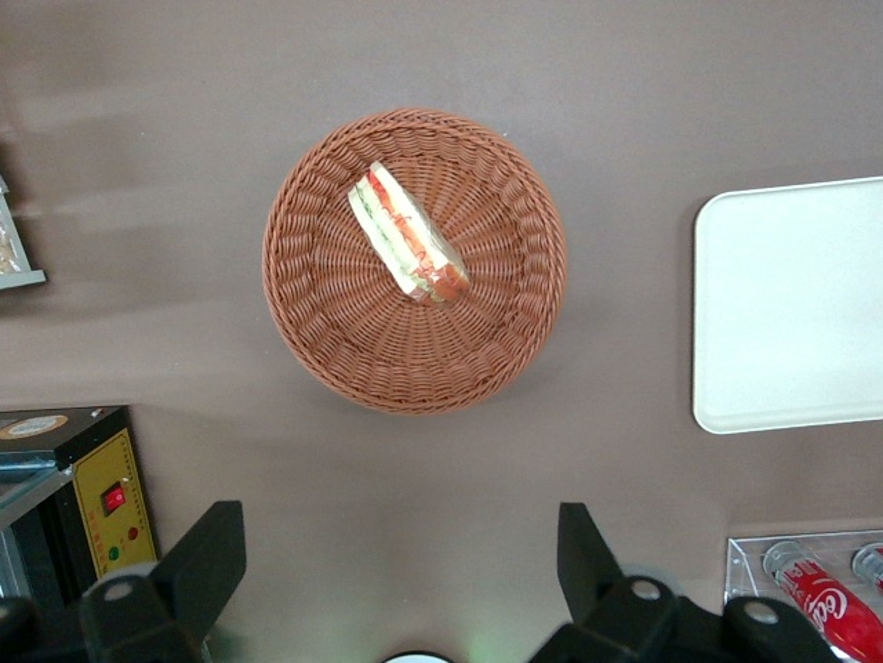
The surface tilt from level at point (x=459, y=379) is 51 degrees.
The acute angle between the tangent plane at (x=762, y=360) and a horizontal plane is 0 degrees.
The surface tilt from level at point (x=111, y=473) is 90 degrees.
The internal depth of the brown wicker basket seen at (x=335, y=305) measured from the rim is 5 cm.
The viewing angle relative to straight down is 13 degrees.
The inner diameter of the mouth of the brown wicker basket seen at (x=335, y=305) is 27 cm.
